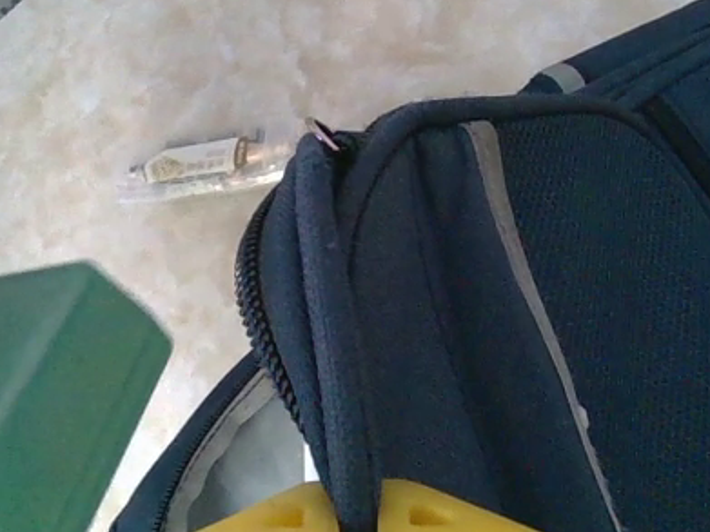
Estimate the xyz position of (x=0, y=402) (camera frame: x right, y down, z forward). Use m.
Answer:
(-0.063, 0.024, 0.127)

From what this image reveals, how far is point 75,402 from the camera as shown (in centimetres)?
13.4

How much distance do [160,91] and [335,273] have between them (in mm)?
434

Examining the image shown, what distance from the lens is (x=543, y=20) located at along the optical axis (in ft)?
1.311

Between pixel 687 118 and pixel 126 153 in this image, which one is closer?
pixel 687 118

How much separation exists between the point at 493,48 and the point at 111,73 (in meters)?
0.284

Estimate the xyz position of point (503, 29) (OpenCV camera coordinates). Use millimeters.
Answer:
(85, -135, 407)

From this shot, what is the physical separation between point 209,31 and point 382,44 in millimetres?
138

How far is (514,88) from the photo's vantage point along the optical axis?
0.391m

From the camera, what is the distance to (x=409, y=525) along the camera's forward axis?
7.8 centimetres

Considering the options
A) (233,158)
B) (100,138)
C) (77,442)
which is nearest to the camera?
(77,442)

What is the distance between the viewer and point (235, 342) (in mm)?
391

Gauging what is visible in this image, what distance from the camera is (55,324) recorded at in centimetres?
13.4

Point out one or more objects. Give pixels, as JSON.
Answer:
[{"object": "small clear tube", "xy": [206, 160]}, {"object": "backpack", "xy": [669, 353]}]

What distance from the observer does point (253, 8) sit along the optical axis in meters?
0.491

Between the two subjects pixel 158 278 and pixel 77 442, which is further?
pixel 158 278

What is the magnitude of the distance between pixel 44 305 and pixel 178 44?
406mm

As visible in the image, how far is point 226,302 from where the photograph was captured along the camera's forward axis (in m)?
0.404
